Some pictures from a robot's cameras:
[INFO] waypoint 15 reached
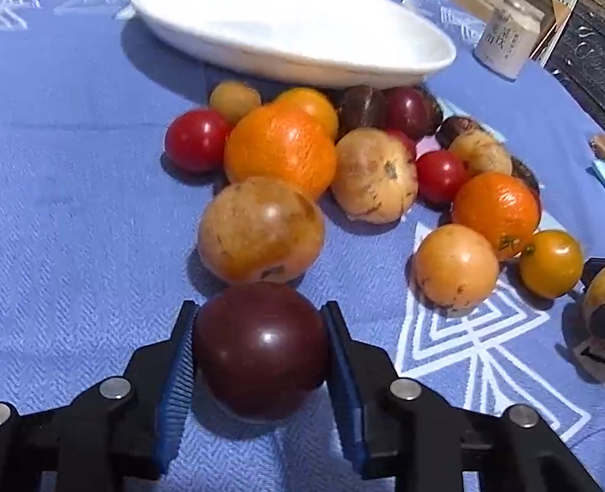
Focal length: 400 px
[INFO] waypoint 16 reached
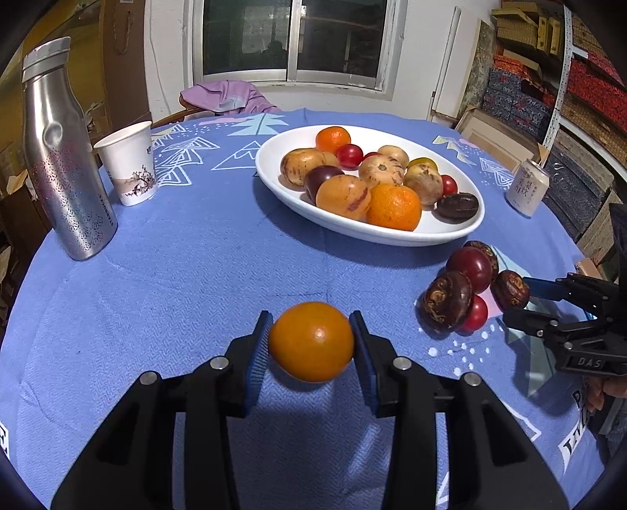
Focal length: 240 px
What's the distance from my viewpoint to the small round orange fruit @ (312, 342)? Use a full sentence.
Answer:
The small round orange fruit @ (312, 342) is at a depth of 9.2 centimetres.
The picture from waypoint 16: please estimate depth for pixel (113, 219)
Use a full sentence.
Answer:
Pixel (113, 219) appears at a camera distance of 18.5 centimetres.
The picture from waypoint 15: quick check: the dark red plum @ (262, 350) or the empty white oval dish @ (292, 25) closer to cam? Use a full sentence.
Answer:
Between the dark red plum @ (262, 350) and the empty white oval dish @ (292, 25), the one more in the foreground is the dark red plum.
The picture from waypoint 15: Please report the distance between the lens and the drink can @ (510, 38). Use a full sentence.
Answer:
The distance between the lens and the drink can @ (510, 38) is 37.9 centimetres.
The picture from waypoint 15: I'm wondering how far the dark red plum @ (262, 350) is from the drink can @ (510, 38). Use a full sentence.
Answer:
The estimated distance from the dark red plum @ (262, 350) to the drink can @ (510, 38) is 46.3 centimetres.
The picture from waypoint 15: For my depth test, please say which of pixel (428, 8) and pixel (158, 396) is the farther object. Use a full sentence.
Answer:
Seen from the camera, of pixel (428, 8) and pixel (158, 396) the further one is pixel (428, 8).
